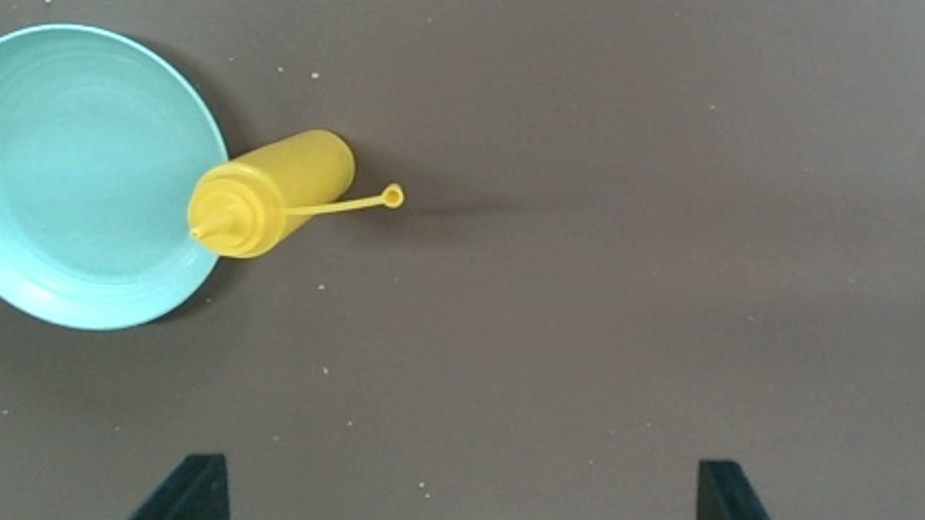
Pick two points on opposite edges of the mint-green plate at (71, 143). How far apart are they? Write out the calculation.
Real size ≈ 19.6 cm
Edge pixels: (60, 322), (89, 28)
Apparent size = sqrt((89 - 60)^2 + (322 - 28)^2) = 295 px
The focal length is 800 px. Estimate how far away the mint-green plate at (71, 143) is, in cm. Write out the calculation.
Distance from the camera = focal length * real size / apparent size = 800 * 19.6 / 295 = 53.2 cm
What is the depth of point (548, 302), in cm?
53.4
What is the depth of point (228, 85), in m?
0.514
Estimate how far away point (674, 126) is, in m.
0.507
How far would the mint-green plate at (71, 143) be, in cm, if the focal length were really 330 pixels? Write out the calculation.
Distance from the camera = focal length * real size / apparent size = 330 * 19.6 / 295 = 21.9 cm
